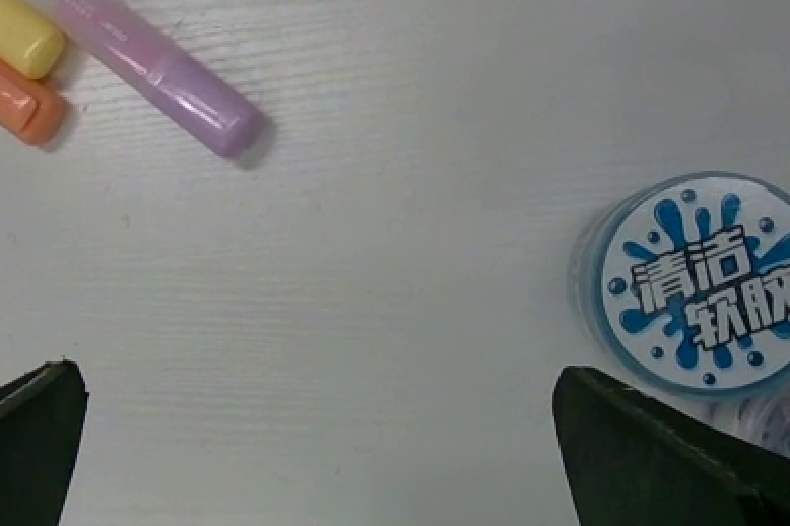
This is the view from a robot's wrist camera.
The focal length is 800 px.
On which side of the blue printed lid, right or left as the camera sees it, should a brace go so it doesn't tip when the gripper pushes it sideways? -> right
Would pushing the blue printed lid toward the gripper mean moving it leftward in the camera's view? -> yes
